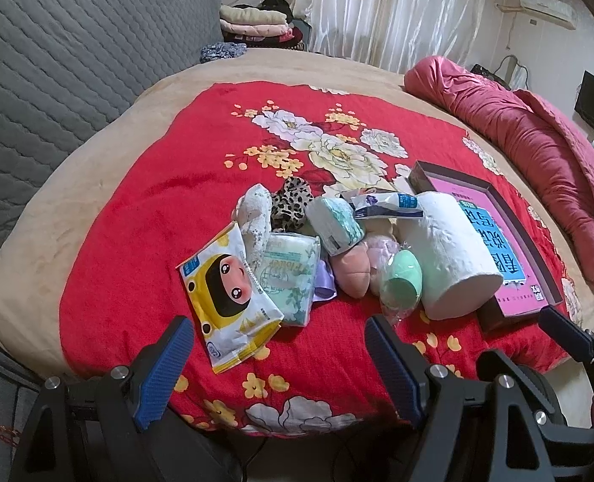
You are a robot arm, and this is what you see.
depth to the spot at <205, 51> (cm):
106.0
the spot at <433, 99> depth (from camera) (cm):
97.8
front-most of the spot at <200, 360>, the spot at <354, 211>:
spot at <200, 360>
